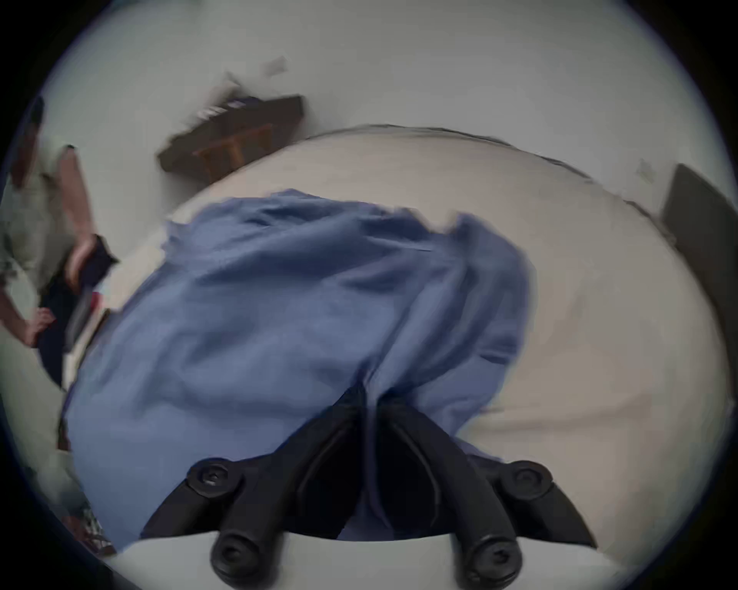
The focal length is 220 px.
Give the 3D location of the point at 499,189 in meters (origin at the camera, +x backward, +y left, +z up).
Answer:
(-0.265, -0.194, 0.160)

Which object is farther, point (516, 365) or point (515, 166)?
point (515, 166)

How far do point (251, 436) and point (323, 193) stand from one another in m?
0.27

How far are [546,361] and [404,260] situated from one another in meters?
0.13

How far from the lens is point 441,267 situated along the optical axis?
156mm

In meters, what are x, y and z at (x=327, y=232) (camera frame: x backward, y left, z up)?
(-0.170, 0.034, 0.051)

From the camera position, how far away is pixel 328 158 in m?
0.37

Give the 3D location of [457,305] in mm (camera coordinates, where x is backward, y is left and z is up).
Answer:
(-136, -58, -6)

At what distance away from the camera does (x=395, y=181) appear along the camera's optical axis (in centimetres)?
27.2

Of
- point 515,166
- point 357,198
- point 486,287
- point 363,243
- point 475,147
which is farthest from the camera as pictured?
point 475,147

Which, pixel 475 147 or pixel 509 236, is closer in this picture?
pixel 509 236

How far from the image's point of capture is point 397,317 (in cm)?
13.6

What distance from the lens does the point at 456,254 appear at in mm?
166

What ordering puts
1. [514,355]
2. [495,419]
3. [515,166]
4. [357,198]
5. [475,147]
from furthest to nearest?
[475,147] > [515,166] > [357,198] > [514,355] > [495,419]

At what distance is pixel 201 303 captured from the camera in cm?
14.9

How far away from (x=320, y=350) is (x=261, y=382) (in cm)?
4.1

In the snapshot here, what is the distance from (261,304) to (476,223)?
202 mm

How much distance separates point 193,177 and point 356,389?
187.4cm

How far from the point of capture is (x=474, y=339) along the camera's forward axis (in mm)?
124

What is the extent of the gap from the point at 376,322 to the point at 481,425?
0.09 metres

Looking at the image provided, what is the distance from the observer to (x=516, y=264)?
0.527 ft

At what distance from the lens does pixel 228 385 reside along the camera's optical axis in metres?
0.11

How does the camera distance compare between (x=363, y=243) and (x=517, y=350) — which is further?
(x=363, y=243)
